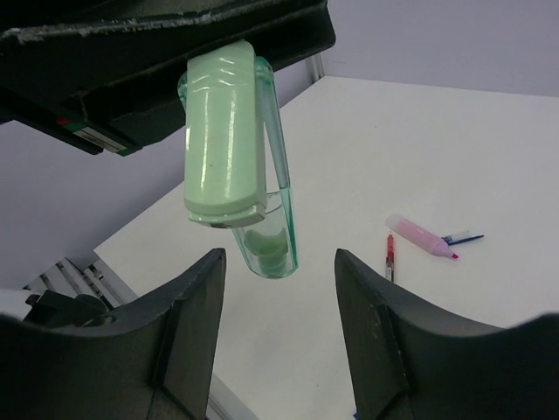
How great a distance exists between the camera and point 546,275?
0.375 meters

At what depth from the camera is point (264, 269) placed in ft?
0.382

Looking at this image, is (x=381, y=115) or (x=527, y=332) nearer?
(x=527, y=332)

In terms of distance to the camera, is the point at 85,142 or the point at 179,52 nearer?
the point at 179,52

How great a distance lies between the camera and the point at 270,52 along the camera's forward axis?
0.313 feet

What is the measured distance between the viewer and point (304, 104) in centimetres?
81.9

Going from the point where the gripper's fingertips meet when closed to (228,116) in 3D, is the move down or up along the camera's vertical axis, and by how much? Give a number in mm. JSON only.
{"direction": "up", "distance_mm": 43}

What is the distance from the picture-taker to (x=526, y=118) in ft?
1.906

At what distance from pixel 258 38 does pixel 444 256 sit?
403 mm

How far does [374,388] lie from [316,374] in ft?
0.981

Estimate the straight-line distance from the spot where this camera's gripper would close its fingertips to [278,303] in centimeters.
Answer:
30.0

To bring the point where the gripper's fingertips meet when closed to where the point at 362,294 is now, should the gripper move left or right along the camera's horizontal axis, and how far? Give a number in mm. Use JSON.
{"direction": "right", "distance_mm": 25}

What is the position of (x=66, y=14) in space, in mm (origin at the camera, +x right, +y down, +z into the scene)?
(-59, -54, 92)

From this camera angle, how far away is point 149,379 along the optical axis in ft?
0.218

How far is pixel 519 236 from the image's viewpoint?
41.8cm

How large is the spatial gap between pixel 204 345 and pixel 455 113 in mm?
675

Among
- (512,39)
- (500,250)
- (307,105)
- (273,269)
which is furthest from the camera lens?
(307,105)

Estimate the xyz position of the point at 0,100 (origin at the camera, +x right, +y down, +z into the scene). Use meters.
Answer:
(-0.077, -0.031, 0.092)

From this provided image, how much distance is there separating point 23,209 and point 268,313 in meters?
0.437

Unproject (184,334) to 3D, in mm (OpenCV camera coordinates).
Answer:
(-26, 32, 90)

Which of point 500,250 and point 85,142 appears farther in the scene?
point 500,250

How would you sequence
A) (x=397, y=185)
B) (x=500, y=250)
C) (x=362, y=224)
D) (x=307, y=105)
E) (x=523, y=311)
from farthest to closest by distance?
(x=307, y=105)
(x=397, y=185)
(x=362, y=224)
(x=500, y=250)
(x=523, y=311)

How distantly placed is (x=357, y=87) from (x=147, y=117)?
30.94 inches

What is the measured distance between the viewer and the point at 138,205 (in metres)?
0.689

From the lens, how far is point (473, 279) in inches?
15.43

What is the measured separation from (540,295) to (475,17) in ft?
1.651

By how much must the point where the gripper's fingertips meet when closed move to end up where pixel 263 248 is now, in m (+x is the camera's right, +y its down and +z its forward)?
(-0.005, -0.008, -0.038)
